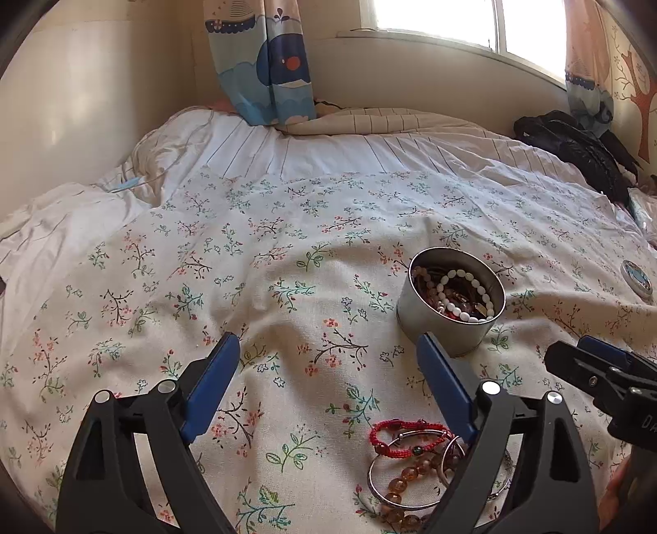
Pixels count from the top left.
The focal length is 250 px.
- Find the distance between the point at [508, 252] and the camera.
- 0.255 m
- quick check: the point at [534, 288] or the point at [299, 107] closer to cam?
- The point at [534, 288]
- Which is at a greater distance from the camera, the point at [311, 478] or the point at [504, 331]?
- The point at [504, 331]
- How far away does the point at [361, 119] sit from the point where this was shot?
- 0.744 m
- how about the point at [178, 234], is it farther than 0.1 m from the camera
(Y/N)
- Y
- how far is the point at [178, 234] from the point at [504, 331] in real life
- 0.468 m
